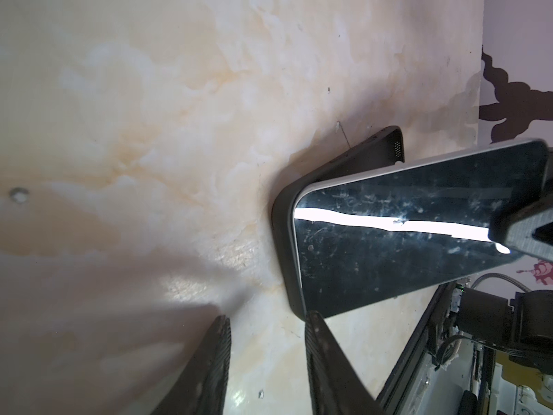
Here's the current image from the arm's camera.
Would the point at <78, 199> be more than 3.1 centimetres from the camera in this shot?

yes

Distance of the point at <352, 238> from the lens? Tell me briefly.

Its depth is about 11.8 centimetres.

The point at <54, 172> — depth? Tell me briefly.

It's about 5.8 centimetres away.

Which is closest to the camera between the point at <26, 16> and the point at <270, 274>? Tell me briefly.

The nearer one is the point at <26, 16>.

